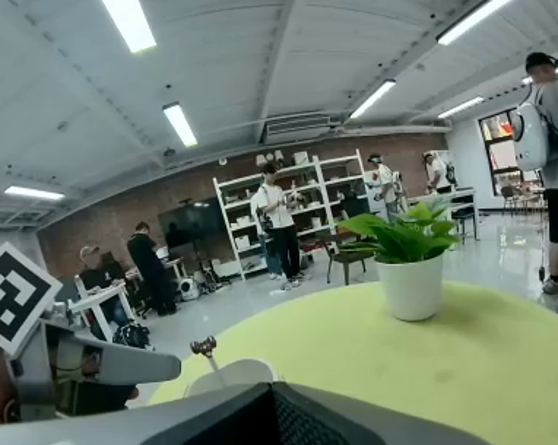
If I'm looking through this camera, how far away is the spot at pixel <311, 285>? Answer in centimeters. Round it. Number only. 268
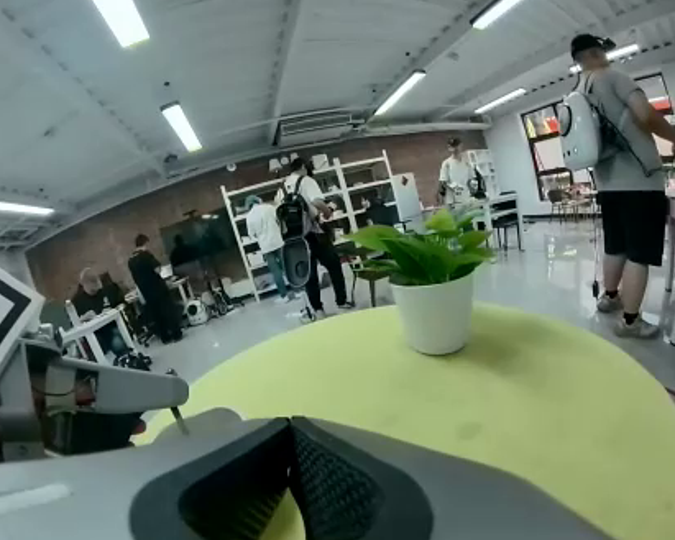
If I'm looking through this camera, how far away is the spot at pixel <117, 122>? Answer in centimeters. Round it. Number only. 192
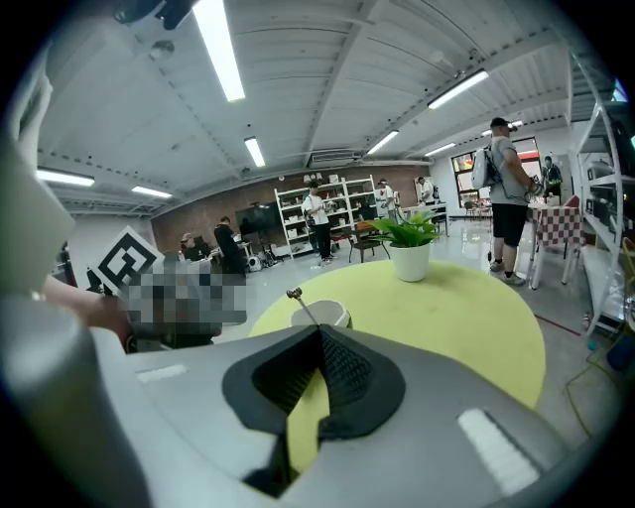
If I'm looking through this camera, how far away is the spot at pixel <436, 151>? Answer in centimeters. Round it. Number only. 317
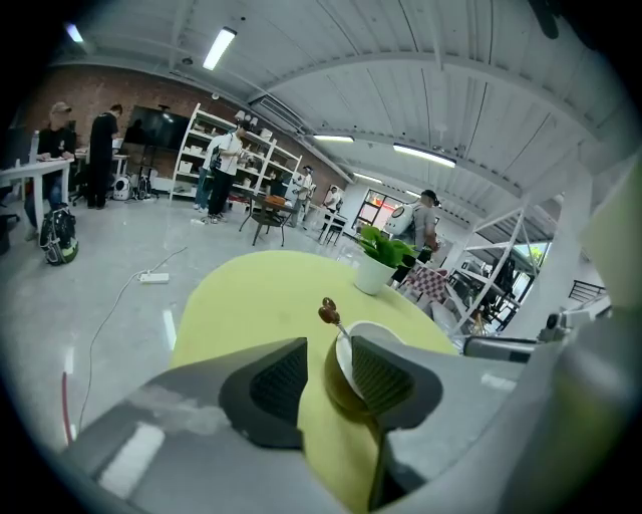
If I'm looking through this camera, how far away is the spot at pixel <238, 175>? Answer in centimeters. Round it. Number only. 310
